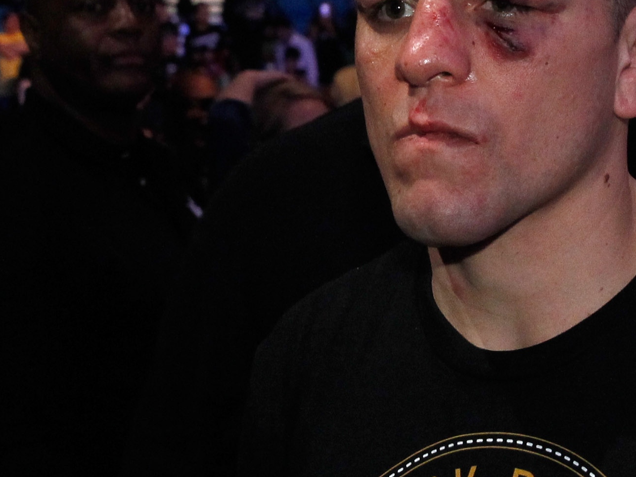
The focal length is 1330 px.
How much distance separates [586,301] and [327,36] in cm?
1153

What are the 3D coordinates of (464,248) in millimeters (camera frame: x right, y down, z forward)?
(126, 9, 1154)

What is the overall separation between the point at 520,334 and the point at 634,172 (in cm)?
51

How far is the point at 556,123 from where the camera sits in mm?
1086

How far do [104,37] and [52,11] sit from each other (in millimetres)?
162

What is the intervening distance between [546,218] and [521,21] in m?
0.17

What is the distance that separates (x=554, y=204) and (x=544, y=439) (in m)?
0.20

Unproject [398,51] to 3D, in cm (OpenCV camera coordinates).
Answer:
(7, -16, 112)

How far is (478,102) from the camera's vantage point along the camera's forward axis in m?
1.08

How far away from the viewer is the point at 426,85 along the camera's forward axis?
1.09 metres

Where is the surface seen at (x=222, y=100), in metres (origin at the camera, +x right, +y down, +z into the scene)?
(-0.33, -0.47, 4.52)

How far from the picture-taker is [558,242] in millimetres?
1118

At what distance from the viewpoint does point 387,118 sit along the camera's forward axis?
113 centimetres

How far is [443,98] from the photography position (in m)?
1.09

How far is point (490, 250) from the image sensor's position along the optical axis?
1.14 metres

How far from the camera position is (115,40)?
2600 millimetres

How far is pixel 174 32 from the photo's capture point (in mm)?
12858
